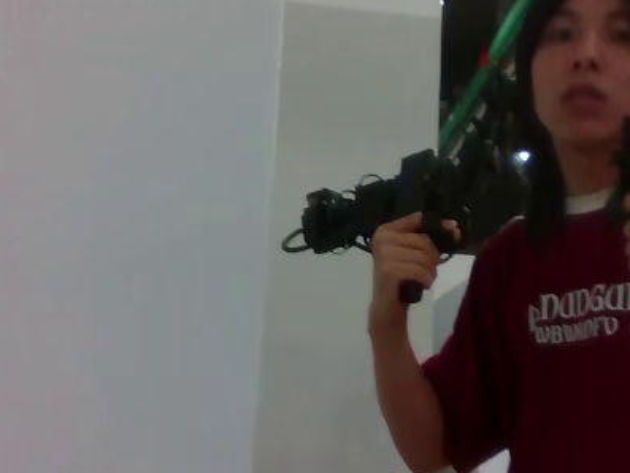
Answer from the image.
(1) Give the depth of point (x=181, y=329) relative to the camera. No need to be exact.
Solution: 799 mm
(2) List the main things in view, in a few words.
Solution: Person, black handheld device, pale wall, green pole
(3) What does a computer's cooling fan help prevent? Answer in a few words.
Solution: Overheating of its parts
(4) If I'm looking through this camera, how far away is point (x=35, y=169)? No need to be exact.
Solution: 825 mm
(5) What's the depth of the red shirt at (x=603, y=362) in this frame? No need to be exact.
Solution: 1019 mm
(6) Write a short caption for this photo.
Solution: Person holding up a black device
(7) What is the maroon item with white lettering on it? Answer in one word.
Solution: Shirt
